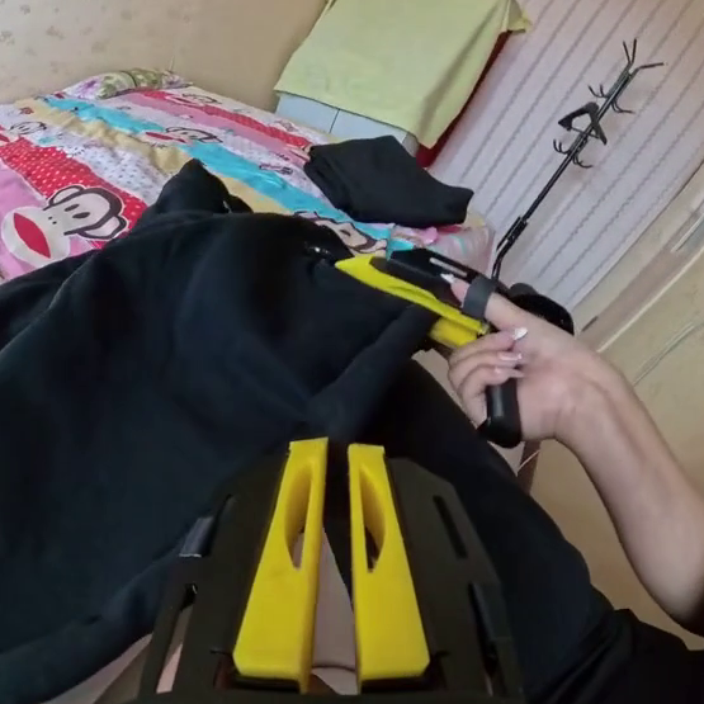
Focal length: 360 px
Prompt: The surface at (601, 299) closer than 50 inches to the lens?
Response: no

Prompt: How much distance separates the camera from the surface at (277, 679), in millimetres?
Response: Somewhere near 45 millimetres.

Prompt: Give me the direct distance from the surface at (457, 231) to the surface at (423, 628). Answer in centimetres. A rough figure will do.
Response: The distance is about 91 centimetres.

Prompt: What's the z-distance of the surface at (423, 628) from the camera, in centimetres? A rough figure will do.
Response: Somewhere near 6 centimetres.

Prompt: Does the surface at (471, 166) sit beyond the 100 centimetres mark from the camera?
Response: yes

